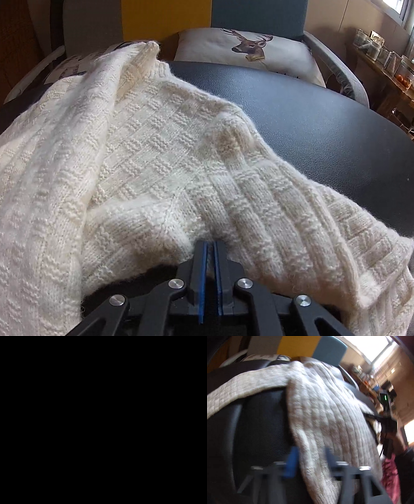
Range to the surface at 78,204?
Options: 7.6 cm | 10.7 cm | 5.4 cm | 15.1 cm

10.7 cm

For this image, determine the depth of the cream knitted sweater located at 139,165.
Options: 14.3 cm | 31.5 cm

14.3 cm

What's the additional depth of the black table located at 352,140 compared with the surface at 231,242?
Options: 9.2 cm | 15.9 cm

9.2 cm

